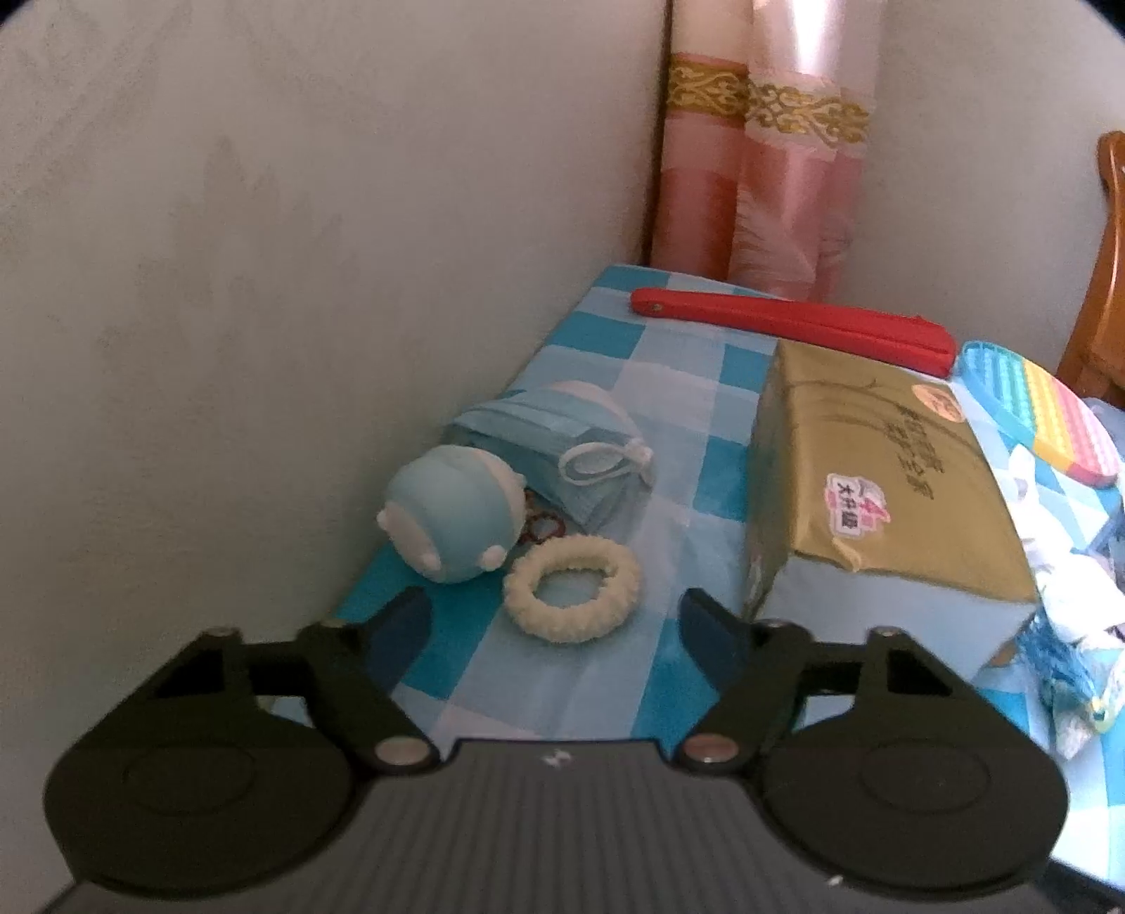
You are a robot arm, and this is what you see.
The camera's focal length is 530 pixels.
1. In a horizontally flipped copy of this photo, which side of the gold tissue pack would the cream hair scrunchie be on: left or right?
Right
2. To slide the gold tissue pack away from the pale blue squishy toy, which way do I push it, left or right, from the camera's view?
Right
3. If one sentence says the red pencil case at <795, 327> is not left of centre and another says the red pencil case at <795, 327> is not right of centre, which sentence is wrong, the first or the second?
The second
